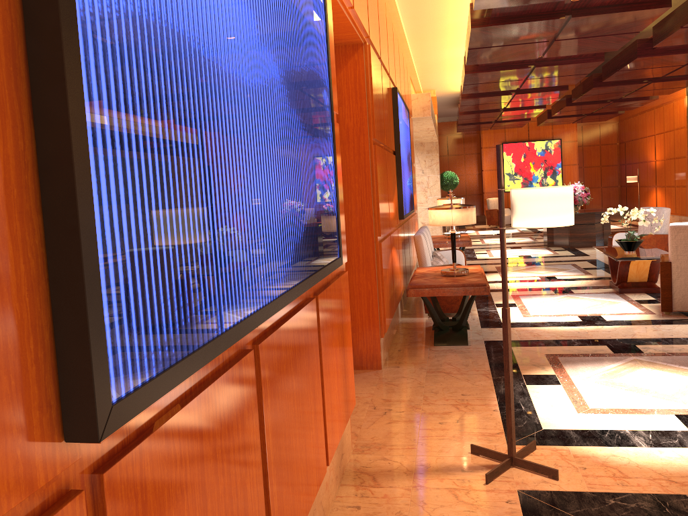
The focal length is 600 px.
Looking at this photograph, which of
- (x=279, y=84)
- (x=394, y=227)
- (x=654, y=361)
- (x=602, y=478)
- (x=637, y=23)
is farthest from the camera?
(x=637, y=23)

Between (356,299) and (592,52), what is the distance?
20.0 feet

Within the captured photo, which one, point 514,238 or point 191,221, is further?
point 514,238

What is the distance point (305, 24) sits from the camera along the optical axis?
230 cm

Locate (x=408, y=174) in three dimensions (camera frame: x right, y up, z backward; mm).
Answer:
(830, 774, -7706)

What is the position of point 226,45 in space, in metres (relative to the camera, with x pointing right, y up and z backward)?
(-0.29, 0.46, -1.45)

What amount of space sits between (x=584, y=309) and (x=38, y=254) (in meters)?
6.67

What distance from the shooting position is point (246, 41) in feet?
5.25

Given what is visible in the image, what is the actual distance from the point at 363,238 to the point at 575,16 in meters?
3.98

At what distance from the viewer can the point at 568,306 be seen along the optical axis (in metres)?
6.87

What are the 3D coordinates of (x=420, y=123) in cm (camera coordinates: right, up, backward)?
(152, 219, -1185)

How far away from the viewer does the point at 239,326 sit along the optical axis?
1.43 m

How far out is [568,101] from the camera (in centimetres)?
1496

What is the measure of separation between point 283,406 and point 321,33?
5.20ft

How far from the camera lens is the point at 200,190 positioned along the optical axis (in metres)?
1.26

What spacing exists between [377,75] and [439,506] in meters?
3.62

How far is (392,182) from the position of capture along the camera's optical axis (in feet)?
20.0

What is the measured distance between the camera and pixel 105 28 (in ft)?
3.06

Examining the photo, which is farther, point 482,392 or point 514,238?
point 514,238

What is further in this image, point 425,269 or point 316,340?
point 425,269

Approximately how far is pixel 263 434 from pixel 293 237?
62cm

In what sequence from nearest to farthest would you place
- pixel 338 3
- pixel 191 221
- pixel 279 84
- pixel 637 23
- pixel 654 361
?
pixel 191 221 < pixel 279 84 < pixel 338 3 < pixel 654 361 < pixel 637 23

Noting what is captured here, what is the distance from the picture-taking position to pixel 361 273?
4854 millimetres
